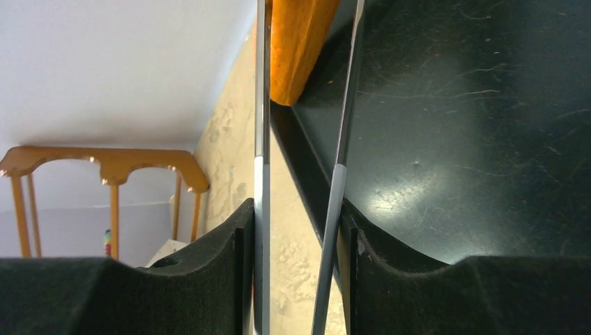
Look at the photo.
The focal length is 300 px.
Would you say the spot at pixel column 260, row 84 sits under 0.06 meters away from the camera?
no
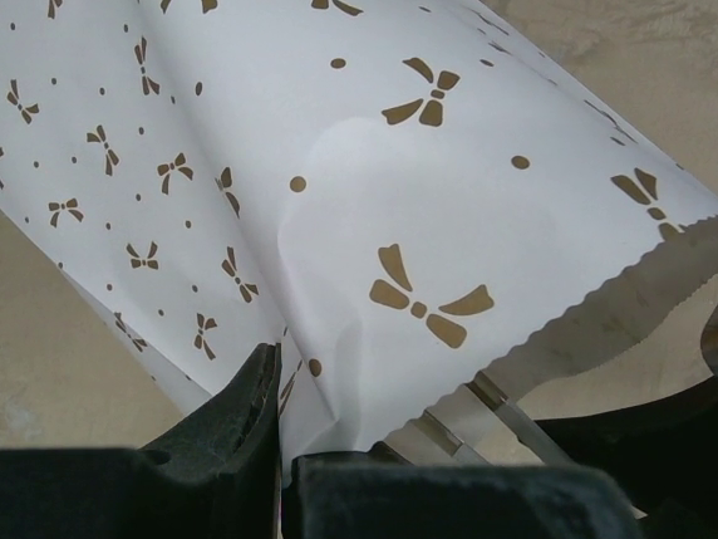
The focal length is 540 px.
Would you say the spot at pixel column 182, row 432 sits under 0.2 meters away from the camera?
yes
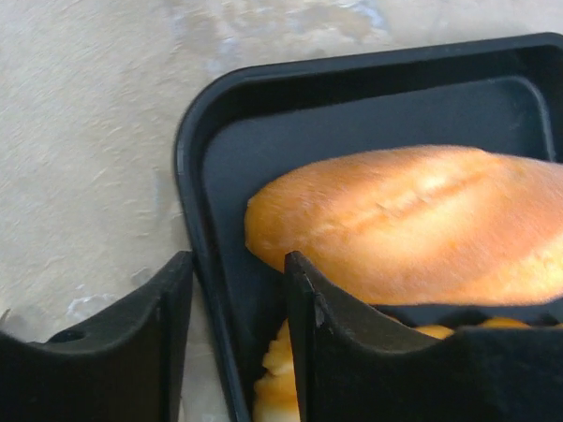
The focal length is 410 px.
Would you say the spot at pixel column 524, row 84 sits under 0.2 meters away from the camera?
no
